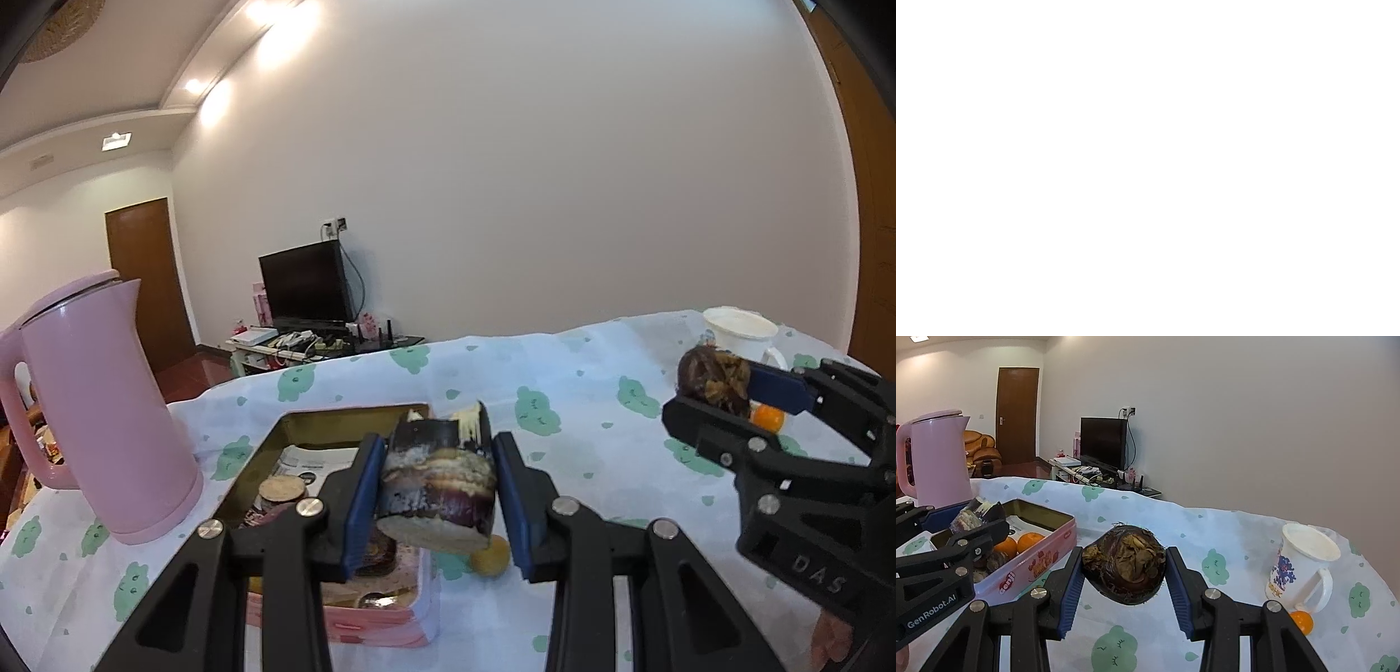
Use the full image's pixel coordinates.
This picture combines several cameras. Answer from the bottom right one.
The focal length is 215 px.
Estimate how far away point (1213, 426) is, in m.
1.245
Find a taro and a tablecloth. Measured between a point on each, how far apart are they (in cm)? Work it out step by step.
Taro: pixel (1126, 565), depth ≈ 10.0 cm
Tablecloth: pixel (1225, 536), depth ≈ 32.3 cm
Gap in the image plane ≈ 17.1 cm
Depth gap = 32.3 - 10.0 = 22.3 cm
Distance = √(gap in the image plane² + depth gap²) = √(17.1² + 22.3²) = 28.1 cm
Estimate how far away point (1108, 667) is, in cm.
14.8
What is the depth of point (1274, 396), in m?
0.891
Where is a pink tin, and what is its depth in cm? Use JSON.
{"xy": [1037, 563], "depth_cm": 25.1}
